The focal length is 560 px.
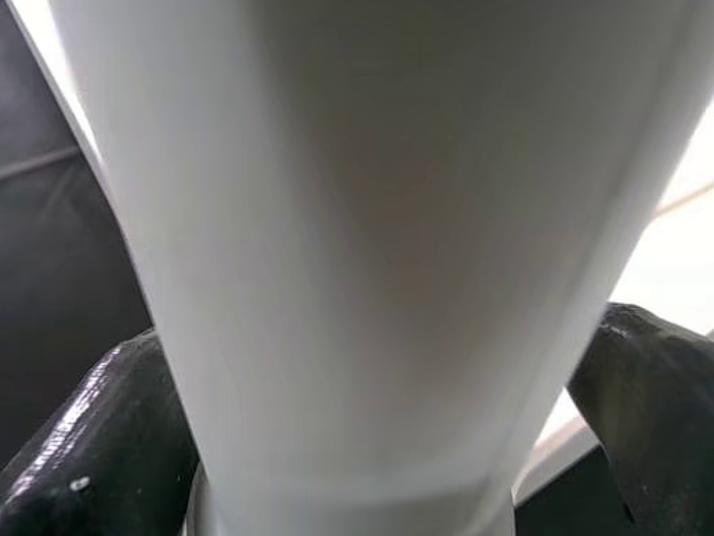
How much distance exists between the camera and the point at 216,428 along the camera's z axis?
0.061 m

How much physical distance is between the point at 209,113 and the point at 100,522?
0.043 metres

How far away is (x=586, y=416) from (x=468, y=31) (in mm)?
63

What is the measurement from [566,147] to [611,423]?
0.159 ft

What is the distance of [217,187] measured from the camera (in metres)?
0.049

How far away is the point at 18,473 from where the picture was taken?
5.6cm

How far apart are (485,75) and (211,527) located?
61mm

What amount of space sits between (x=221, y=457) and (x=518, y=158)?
4.5 cm

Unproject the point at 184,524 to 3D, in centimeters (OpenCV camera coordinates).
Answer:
(-2.2, 3.3, 7.1)

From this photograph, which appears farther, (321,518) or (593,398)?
(593,398)

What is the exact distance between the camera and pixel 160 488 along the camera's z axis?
64 millimetres

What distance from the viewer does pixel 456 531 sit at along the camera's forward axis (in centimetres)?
6.3

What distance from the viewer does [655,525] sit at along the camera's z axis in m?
0.068

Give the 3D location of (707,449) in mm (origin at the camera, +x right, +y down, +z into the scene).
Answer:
(39, 20, 61)

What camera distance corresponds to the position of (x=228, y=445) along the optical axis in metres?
0.060

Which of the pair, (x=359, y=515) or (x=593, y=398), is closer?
(x=359, y=515)

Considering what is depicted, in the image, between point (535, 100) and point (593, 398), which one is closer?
point (535, 100)

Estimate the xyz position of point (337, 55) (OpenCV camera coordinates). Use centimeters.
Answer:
(-0.1, -1.6, 4.2)

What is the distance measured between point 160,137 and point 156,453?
0.036 m

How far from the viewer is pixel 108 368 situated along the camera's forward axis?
0.068m

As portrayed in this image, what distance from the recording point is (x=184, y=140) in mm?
48
